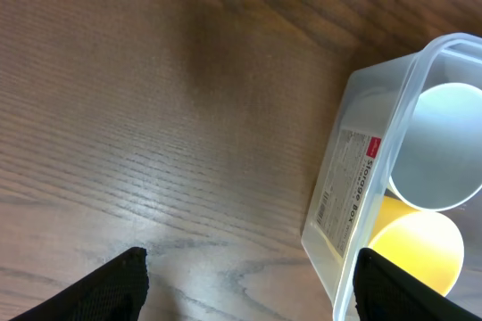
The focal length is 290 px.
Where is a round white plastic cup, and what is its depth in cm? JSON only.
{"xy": [445, 160], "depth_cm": 20.3}
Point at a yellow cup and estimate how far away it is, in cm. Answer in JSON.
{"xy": [416, 239], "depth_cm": 18.9}
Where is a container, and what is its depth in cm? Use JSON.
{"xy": [461, 58], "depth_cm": 15.6}
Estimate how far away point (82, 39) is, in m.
0.20
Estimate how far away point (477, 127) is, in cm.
18.5
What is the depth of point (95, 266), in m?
0.24
